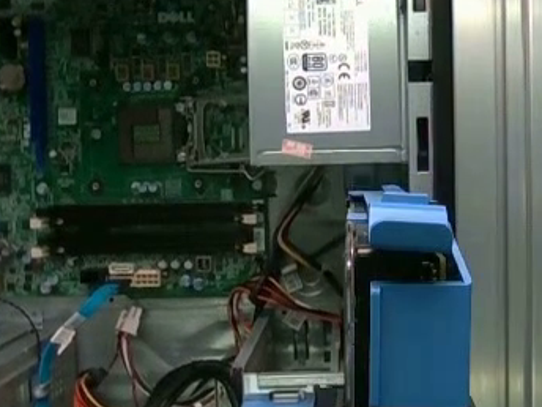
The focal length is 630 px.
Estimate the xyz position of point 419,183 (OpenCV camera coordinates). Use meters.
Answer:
(0.073, -0.010, 0.300)

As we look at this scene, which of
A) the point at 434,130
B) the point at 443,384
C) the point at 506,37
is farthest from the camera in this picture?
the point at 506,37

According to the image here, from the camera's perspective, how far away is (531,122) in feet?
1.472

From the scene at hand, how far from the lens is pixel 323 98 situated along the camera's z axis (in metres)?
0.311

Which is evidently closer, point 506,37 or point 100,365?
point 506,37

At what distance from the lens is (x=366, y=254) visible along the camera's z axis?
0.128m

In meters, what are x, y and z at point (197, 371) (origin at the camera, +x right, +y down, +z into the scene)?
(-0.048, 0.112, 0.432)

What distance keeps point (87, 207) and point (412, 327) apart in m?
0.382

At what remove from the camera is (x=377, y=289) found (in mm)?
122

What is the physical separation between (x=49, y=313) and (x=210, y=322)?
117 mm

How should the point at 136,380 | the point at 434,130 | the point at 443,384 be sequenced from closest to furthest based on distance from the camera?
the point at 443,384
the point at 434,130
the point at 136,380

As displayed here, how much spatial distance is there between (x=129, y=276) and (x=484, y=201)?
267 mm

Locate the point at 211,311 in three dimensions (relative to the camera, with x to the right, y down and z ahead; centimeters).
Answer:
(-4.2, 8.0, 47.7)

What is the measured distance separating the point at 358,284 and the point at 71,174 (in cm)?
38.4

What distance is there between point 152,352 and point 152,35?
233 millimetres

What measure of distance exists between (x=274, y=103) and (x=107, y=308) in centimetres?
24.7

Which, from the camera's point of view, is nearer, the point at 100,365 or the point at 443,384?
the point at 443,384

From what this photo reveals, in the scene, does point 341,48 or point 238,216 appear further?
point 238,216

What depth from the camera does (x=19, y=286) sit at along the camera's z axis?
485 millimetres

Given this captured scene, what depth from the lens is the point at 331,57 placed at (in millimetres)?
309

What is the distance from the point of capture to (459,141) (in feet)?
1.498

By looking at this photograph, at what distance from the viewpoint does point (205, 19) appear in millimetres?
454

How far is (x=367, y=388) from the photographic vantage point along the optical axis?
0.128 metres
